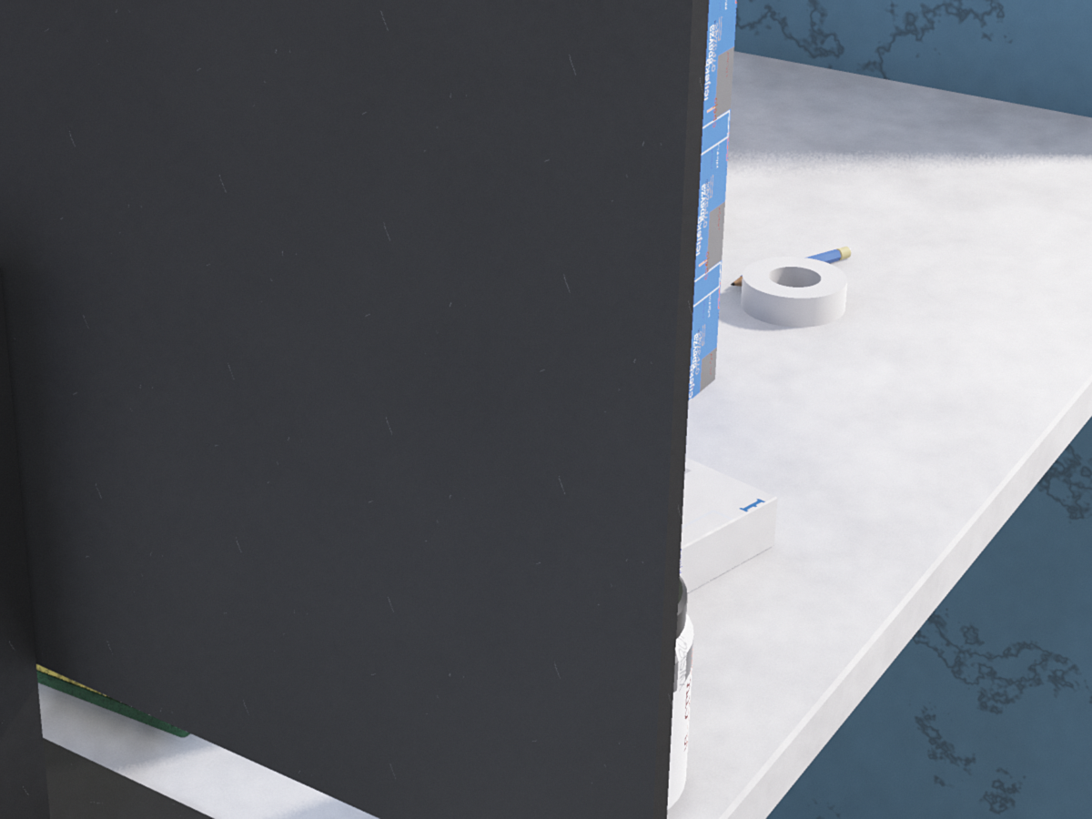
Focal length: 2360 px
Prompt: Camera distance of the spot at (71, 682), in m? Number only.
Response: 1.038

Prompt: Estimate the camera's range to the spot at (712, 339). In m, please. Number only.
Response: 1.321

Prompt: Which one's nearer, the spot at (180, 739) or the spot at (348, 203)?
Response: spot at (348, 203)

Prompt: What's the distance between the spot at (71, 682) and the spot at (348, 203), in m? Number only.
Response: 0.443

Prompt: Camera-wise, the spot at (358, 814) or the spot at (500, 428), which is closer?
Response: spot at (500, 428)

Prompt: Say the depth of the spot at (588, 640). In m, please. Number only.
Response: 0.670

Prompt: Length of the straight line joining the spot at (180, 739) and the spot at (712, 339), in m? Number only.
Response: 0.436

